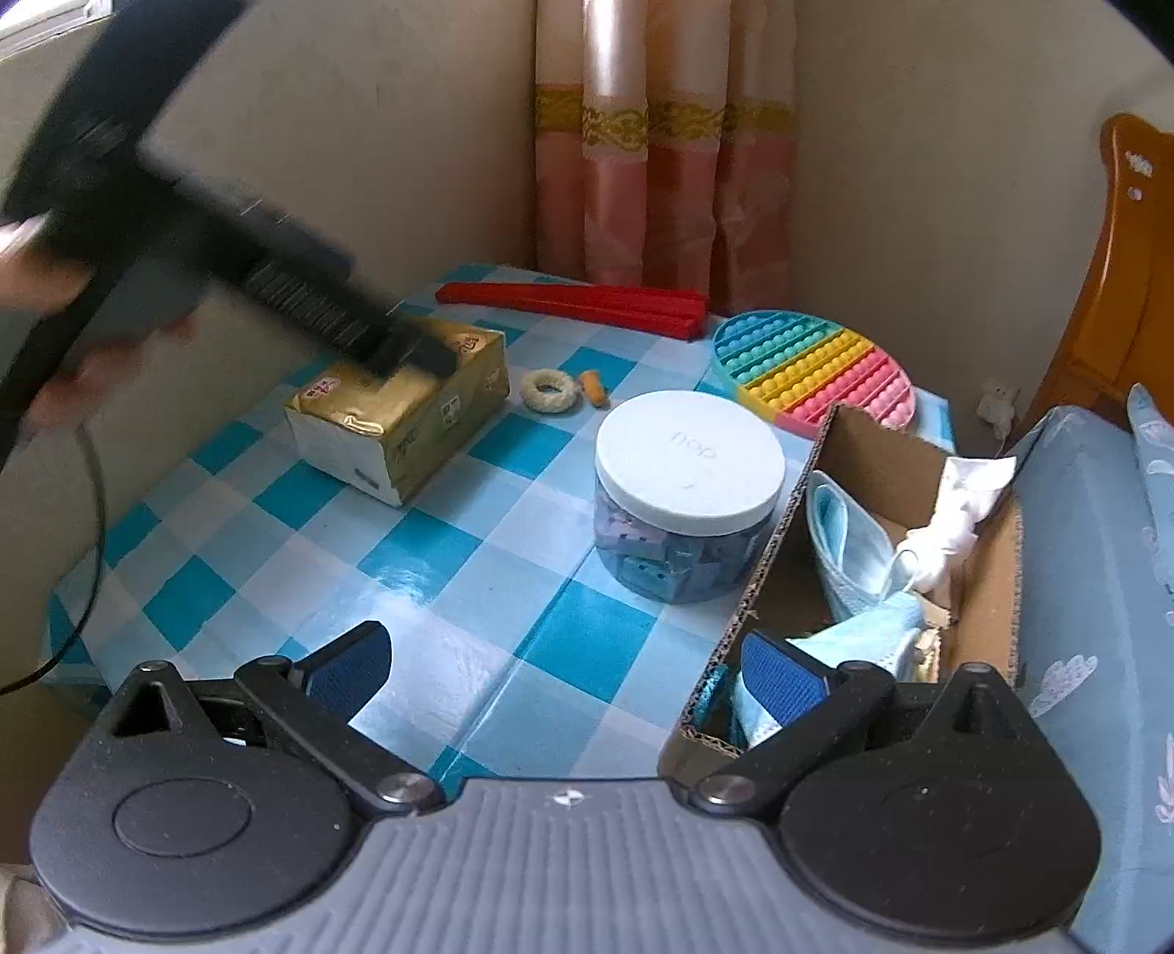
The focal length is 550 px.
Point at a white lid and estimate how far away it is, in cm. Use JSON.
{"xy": [687, 461], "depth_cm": 26.6}
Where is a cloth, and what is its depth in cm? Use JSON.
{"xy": [662, 147], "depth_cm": 56.8}
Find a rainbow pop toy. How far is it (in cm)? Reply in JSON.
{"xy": [784, 365], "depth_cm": 44.6}
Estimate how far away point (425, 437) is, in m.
0.336
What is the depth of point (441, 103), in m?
0.463
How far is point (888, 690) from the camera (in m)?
0.077
